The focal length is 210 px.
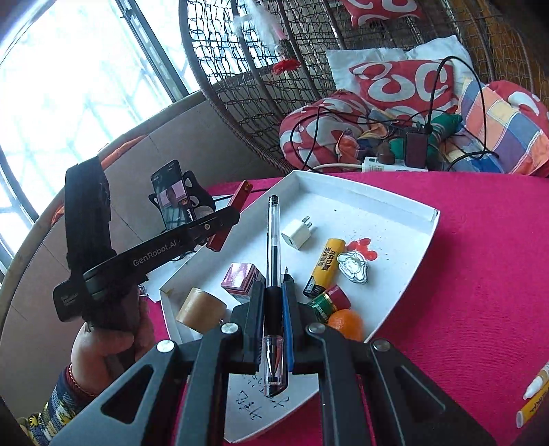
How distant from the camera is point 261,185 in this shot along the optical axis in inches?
17.82

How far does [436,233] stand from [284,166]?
12.90 inches

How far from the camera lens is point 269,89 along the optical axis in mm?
549

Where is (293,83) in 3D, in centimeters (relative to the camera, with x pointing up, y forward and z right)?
(50.7, 58.7, 7.3)

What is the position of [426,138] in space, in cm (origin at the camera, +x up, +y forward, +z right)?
(15.4, 25.1, 25.1)

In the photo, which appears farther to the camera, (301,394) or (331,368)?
(301,394)

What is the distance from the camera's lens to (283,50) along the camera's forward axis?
16.43 inches

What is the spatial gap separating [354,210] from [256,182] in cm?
25.4

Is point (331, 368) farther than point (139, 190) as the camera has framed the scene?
No

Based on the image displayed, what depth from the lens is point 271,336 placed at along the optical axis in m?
0.096

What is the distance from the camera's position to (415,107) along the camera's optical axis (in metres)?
0.450

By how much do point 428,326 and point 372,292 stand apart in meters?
0.072

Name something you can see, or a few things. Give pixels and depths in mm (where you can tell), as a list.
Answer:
- tape roll (201, 310): 220 mm
- glue tube (534, 401)
- orange (347, 324): 149 mm
- white charger (298, 234): 269 mm
- green bottle (328, 302): 181 mm
- cartoon badge (353, 267): 210 mm

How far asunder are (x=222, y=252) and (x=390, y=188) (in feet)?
0.924

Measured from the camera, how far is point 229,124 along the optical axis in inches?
17.09

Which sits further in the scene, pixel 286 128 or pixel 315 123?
pixel 286 128

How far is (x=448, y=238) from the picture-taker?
0.604ft

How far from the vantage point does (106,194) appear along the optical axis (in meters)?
0.146
